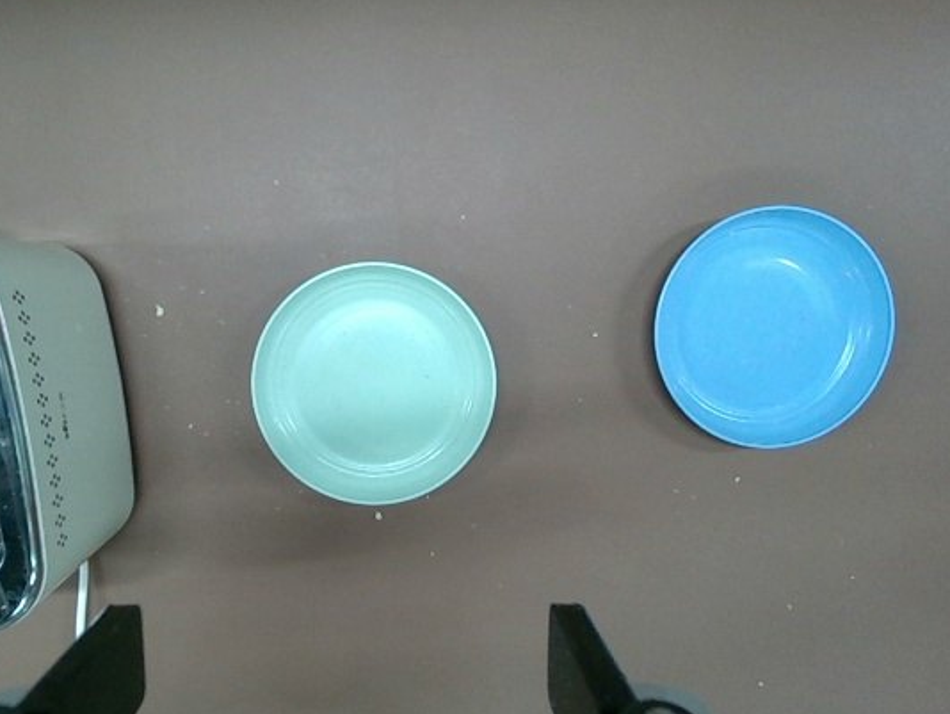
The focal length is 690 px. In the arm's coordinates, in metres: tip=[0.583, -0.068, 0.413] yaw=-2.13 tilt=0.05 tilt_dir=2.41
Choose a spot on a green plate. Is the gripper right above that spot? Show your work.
Green plate: pixel (372, 367)
Spot straight below the gripper: (383, 367)
Gap right in the image ≈ -0.009 m
Gap up in the image ≈ -0.001 m
Image right, in the arm's axes = (cos(yaw), sin(yaw)) = (cos(-2.13), sin(-2.13)) = (-0.531, -0.848)
Image up, in the arm's axes = (-sin(yaw), cos(yaw)) = (0.848, -0.531)
Move = gap right × image right + gap up × image up = -0.009 × (-0.531, -0.848) + (-0.001) × (0.848, -0.531) = (0.004, 0.008) m
New position = tip + move = (0.583, -0.068) + (0.004, 0.008) = (0.587, -0.060) m
Length of the move = √(0.004² + 0.008²) = 0.009 m
Lined up (within 0.02 m)? 0.009 < 0.02, so yes
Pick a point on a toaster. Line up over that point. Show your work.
Toaster: pixel (16, 314)
Spot straight below the gripper: (383, 367)
Gap right in the image ≈ -0.222 m
Gap up in the image ≈ 0.059 m
Image right, in the arm's axes = (cos(yaw), sin(yaw)) = (cos(-2.13), sin(-2.13)) = (-0.531, -0.848)
Image up, in the arm's axes = (-sin(yaw), cos(yaw)) = (0.848, -0.531)
Move = gap right × image right + gap up × image up = -0.222 × (-0.531, -0.848) + 0.059 × (0.848, -0.531) = (0.168, 0.157) m
New position = tip + move = (0.583, -0.068) + (0.168, 0.157) = (0.751, 0.089) m
Length of the move = √(0.168² + 0.157²) = 0.230 m
Lined up already (within 0.02 m)? 0.230 ≥ 0.02, so no
